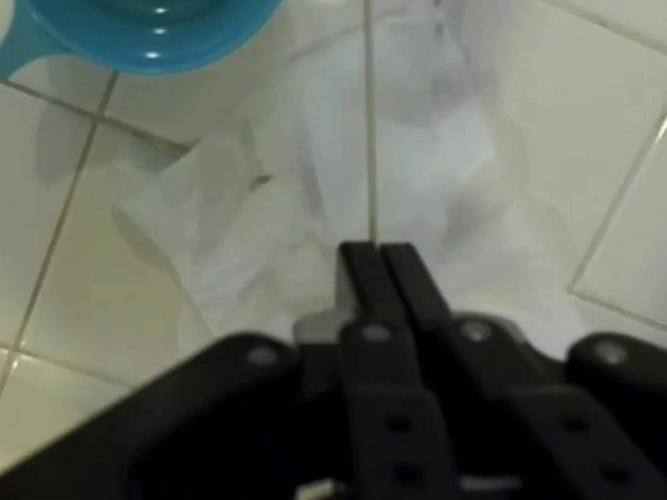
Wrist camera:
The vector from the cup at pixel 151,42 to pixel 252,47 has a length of 2.0 inches.
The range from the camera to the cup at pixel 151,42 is 11.2 inches.
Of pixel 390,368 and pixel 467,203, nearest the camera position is pixel 390,368.
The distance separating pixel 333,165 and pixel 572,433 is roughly 8.7 inches.
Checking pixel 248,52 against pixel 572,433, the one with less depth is pixel 572,433.
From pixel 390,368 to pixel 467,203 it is 9.4 inches.
